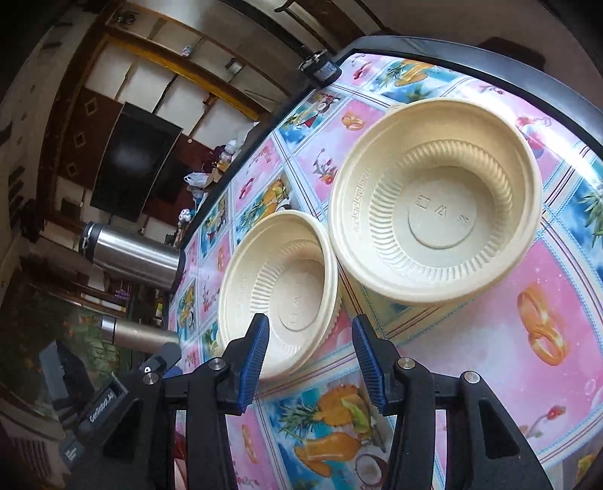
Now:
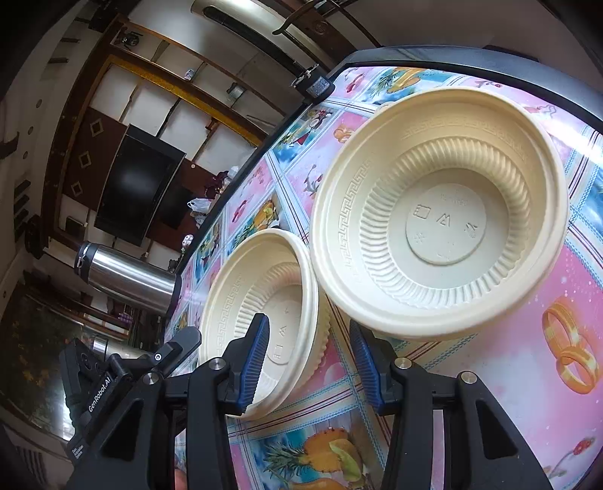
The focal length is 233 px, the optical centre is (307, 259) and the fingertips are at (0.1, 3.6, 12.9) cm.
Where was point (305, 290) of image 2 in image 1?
[325, 264]
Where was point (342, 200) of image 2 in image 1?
[355, 188]
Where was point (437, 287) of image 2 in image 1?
[433, 266]
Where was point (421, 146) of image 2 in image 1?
[425, 145]
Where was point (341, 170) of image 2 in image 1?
[354, 162]
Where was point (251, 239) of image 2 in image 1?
[268, 219]
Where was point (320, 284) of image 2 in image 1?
[338, 259]
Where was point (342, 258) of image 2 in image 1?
[355, 238]
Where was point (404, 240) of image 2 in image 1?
[407, 225]
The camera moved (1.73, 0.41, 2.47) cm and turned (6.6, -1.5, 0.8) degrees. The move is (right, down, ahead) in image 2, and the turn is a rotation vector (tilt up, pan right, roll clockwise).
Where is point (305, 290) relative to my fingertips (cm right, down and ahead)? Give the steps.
Match in image 1: (325, 264)
Lens distortion: small
With the camera's turn undone = (325, 264) rotated by (-6.6, 1.5, -0.8) degrees = (332, 291)
Disparity in x = 332 - 305 = 27 px
Pixels from centre = 332 - 307 = 25 px
Depth = (focal length * move right - pixels from centre * move ahead) / disparity = (233 * 1.73 - 25 * 2.47) / 27 = (403.09 - 61.75) / 27 = 341.34 / 27 = 12.6 cm
Right of the camera = (x - centre x) * depth / focal length = (305 - 307) * 12.6 / 233 = -0.1 cm
Down from the camera = (y - centre y) * depth / focal length = (290 - 259) * 12.6 / 233 = 1.7 cm
Offset = (right, down, depth) - fingertips = (-0.1, 1.7, 12.6) - (0.1, 3.6, 12.9) = (-0.2, -1.9, -0.3) cm
Between the fingers? no
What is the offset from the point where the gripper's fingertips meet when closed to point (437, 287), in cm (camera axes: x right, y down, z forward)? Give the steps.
Match in image 1: (433, 266)
Lens distortion: too large to triangulate
Depth by eye ~ 11.6 cm
Right of the camera ~ 7.3 cm
Down from the camera ~ 1.6 cm
Offset = (right, down, depth) - fingertips = (7.3, 1.6, 11.6) - (0.1, 3.6, 12.9) = (7.2, -2.0, -1.3) cm
Between the fingers? no
